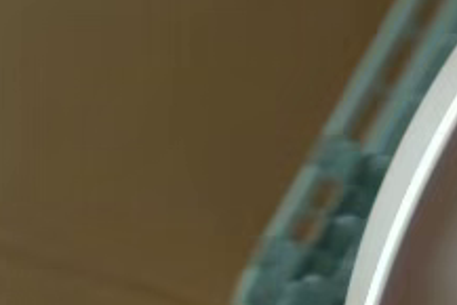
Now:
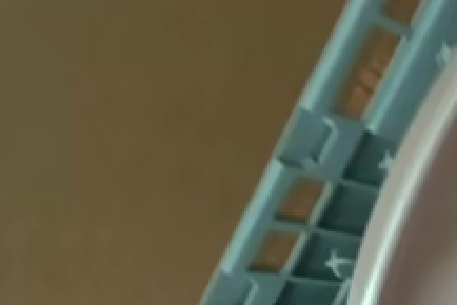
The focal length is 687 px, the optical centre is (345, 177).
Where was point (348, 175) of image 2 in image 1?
[359, 182]
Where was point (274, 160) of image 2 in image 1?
[308, 164]
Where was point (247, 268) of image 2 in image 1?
[289, 237]
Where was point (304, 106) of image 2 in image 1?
[328, 130]
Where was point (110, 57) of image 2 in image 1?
[213, 99]
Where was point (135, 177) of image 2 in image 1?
[215, 182]
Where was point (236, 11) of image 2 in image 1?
[290, 80]
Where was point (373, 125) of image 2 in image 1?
[374, 150]
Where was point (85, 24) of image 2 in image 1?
[203, 77]
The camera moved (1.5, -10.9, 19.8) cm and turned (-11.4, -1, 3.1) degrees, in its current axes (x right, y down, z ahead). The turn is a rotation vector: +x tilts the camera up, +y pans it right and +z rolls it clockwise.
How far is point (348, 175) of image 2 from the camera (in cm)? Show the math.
Match in image 1: (359, 182)
Lens distortion: small
With the camera's turn undone = (359, 182) rotated by (11.4, 1, -3.1) degrees = (368, 43)
Disparity in y = 43 - 175 = -132 px
Pixels from centre = 43 - 177 = -134 px
Depth = (focal length * move down - pixels from centre * move ahead) / disparity = (687 * (-10.9) - (-134) * 19.8) / (-132) = (-7488.3 - (-2653.2)) / (-132) = -4835.1 / (-132) = 36.6 cm
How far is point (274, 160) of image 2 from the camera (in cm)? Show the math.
Match in image 1: (308, 164)
Lens distortion: small
With the camera's turn undone = (308, 164) rotated by (11.4, 1, -3.1) degrees = (315, 27)
Disparity in y = 27 - 160 = -133 px
Pixels from centre = 27 - 177 = -150 px
Depth = (focal length * move down - pixels from centre * move ahead) / disparity = (687 * (-10.9) - (-150) * 19.8) / (-133) = (-7488.3 - (-2970)) / (-133) = -4518.3 / (-133) = 34.0 cm
